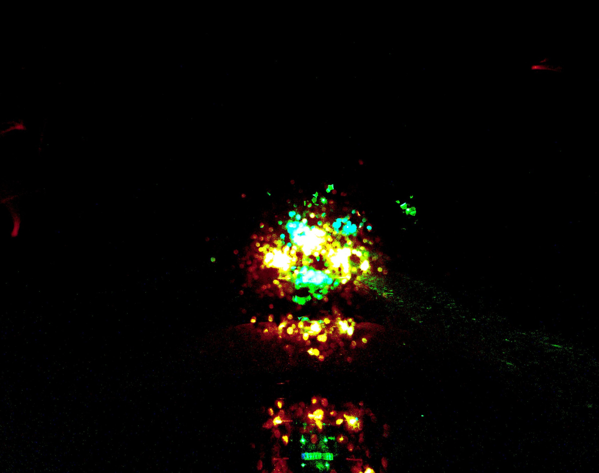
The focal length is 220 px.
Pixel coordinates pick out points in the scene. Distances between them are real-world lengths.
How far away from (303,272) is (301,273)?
0.17 ft

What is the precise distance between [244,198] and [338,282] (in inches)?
2622

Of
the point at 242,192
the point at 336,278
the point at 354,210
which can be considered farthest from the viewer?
the point at 242,192

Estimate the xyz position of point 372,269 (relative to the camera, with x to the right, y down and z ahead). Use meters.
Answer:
(2.88, 1.39, 9.31)

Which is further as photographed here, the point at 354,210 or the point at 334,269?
the point at 354,210

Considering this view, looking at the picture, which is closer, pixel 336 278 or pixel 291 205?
pixel 336 278

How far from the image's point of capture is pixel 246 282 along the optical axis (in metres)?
7.66

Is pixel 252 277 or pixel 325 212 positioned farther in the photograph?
pixel 325 212

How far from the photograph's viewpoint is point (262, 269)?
425 inches

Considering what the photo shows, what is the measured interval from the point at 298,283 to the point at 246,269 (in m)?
7.08

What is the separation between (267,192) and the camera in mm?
75998

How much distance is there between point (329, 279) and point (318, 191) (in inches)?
1899

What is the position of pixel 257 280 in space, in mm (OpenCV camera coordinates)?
(-1616, 1587, 7882)

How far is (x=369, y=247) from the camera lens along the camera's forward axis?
12813 millimetres

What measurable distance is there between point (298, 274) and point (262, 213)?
6890 centimetres

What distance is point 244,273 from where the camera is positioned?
31.3ft

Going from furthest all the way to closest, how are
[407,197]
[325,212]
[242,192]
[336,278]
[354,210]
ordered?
1. [242,192]
2. [325,212]
3. [354,210]
4. [407,197]
5. [336,278]

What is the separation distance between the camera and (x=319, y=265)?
15.8 feet

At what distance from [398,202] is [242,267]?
433 inches

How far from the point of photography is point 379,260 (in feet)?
36.6

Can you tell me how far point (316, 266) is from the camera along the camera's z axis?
481 cm

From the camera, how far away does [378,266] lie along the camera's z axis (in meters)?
9.77

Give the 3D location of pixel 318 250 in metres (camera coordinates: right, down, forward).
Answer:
(0.32, 0.34, 4.82)
